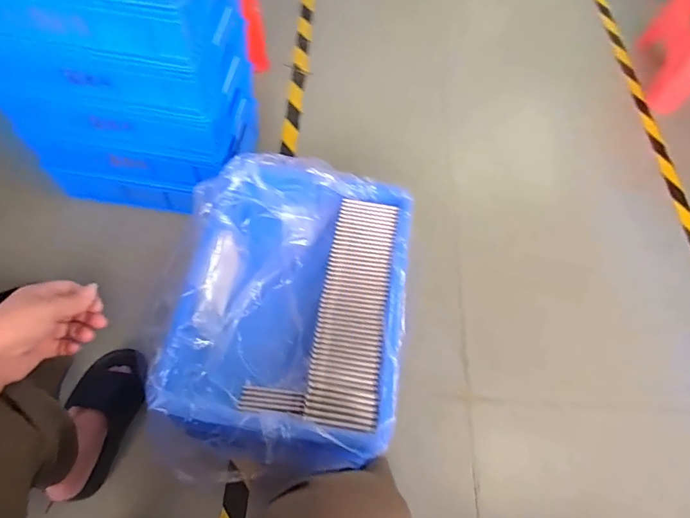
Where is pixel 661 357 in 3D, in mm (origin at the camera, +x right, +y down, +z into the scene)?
(797, 249, 1145)

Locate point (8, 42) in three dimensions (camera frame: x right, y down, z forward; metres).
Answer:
(-0.521, -0.335, 0.703)

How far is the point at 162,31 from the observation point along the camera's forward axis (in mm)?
671

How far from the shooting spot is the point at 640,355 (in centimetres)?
120.5

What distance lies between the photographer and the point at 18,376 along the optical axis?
0.422m

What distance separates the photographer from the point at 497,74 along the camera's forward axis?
2.017 metres

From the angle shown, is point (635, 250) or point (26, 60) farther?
point (635, 250)

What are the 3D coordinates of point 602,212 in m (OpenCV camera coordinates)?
(0.813, -0.147, 1.436)

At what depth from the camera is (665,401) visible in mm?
1113

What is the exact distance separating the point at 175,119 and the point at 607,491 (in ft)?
4.361

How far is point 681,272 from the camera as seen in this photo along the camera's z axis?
1.130m

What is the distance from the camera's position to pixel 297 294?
0.757m

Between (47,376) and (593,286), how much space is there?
143.4 cm

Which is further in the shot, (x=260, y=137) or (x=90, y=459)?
(x=260, y=137)

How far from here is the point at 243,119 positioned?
99.6cm

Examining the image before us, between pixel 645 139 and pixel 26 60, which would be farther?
pixel 645 139

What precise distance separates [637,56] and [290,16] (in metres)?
1.101

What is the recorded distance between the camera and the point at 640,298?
125.2 centimetres

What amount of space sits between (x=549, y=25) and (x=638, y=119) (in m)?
0.728

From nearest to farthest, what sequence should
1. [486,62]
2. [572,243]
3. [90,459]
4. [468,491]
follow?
[90,459], [468,491], [572,243], [486,62]

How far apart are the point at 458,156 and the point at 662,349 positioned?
4.008ft

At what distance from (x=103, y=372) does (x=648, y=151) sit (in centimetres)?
144.4

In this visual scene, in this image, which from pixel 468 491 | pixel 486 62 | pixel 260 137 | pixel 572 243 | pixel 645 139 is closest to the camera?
pixel 468 491
